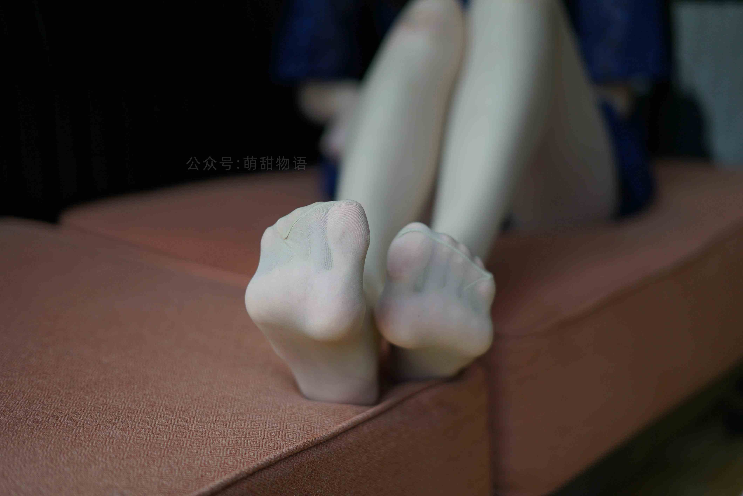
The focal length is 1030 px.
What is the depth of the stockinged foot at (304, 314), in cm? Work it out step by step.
Endpoints: (313, 203), (330, 402)
True size ≈ 14.8 cm
Size in pixels = sqrt((330 - 313)^2 + (402 - 203)^2) = 200 px
Distance = focal length * true size / size in pixels = 1030 * 14.8 / 200 = 76.2 cm
